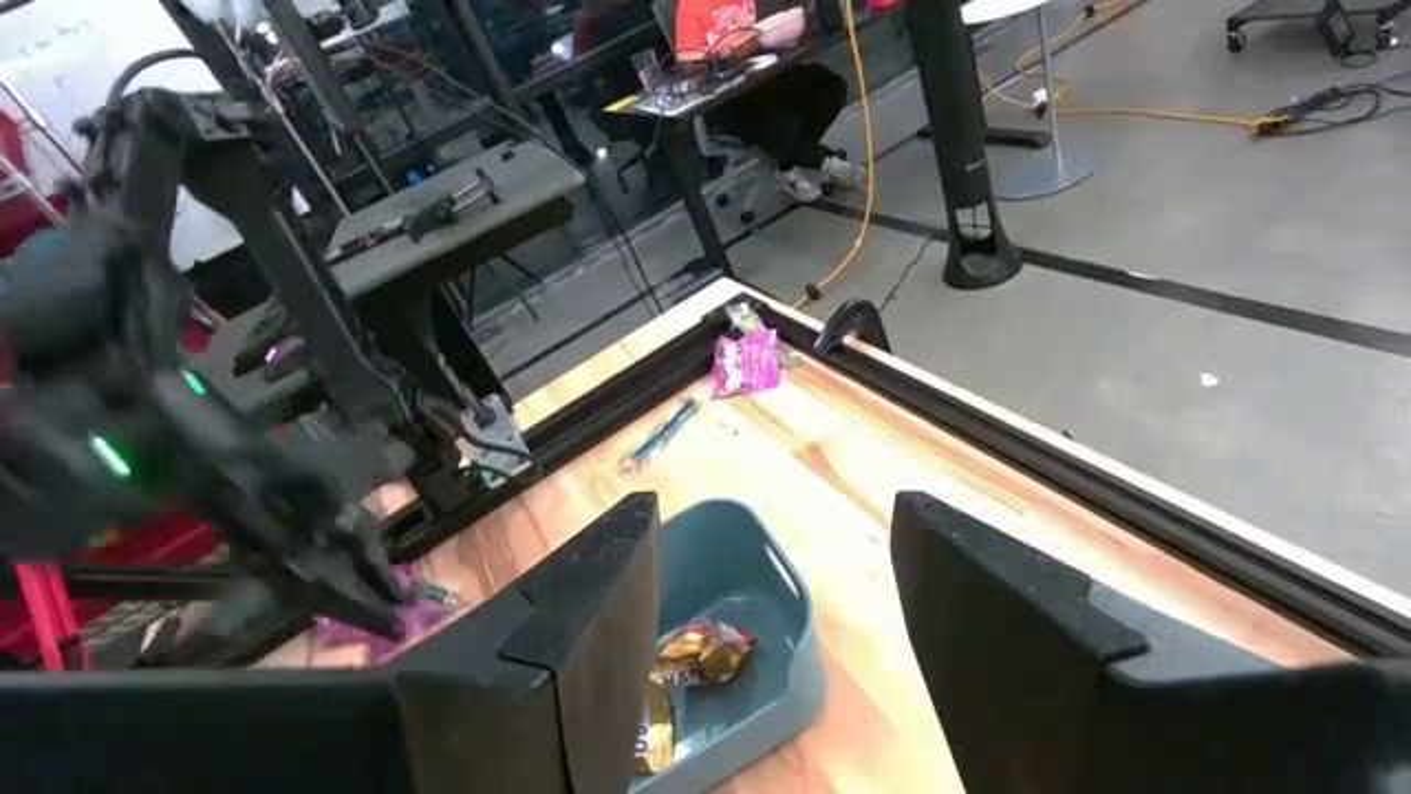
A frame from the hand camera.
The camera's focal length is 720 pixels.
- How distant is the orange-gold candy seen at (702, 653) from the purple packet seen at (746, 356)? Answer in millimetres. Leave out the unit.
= 353
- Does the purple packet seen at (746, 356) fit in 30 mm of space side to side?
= no
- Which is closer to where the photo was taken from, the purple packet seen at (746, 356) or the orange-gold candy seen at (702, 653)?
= orange-gold candy
